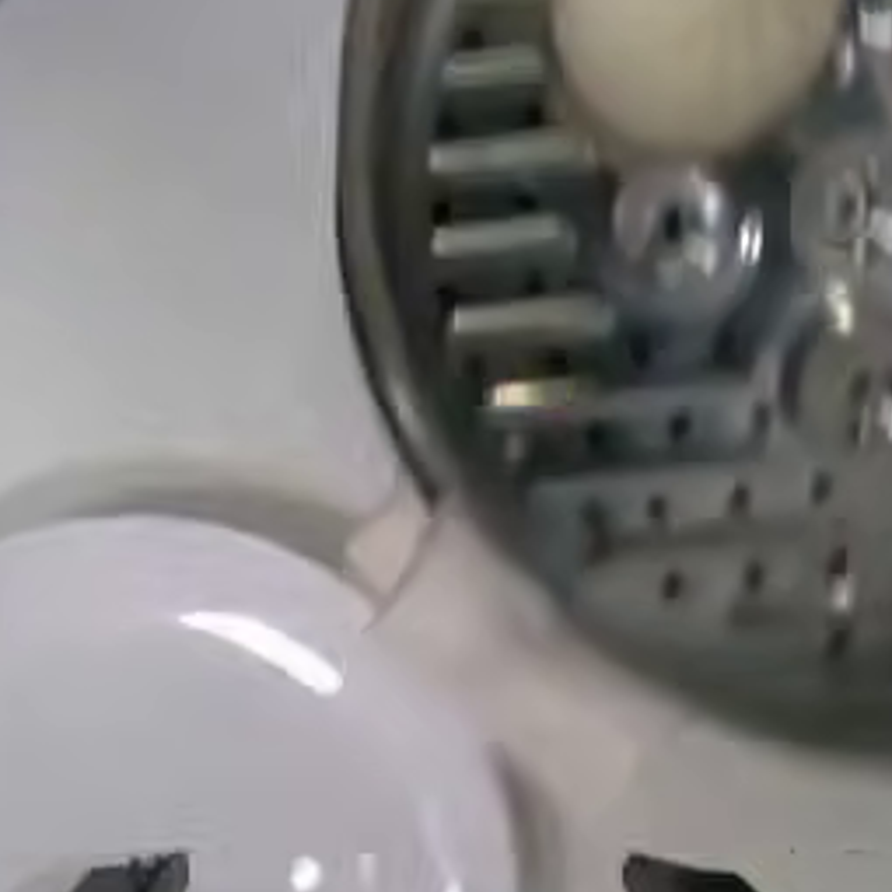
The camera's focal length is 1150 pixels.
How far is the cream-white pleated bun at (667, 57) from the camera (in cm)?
29.8
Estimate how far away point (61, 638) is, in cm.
47.0
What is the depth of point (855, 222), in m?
0.327
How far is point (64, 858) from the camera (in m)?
0.485
